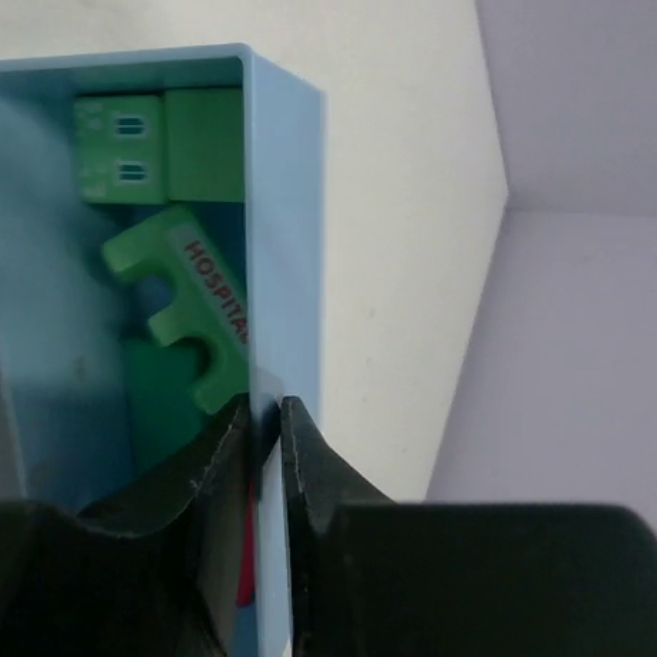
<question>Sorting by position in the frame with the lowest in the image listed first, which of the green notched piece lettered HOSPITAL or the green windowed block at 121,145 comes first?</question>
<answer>The green notched piece lettered HOSPITAL.</answer>
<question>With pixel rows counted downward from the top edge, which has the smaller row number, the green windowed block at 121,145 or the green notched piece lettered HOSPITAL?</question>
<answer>The green windowed block.</answer>
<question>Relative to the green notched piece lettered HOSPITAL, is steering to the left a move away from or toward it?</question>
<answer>Toward.</answer>
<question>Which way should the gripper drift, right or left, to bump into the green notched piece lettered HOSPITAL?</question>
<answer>Left.</answer>
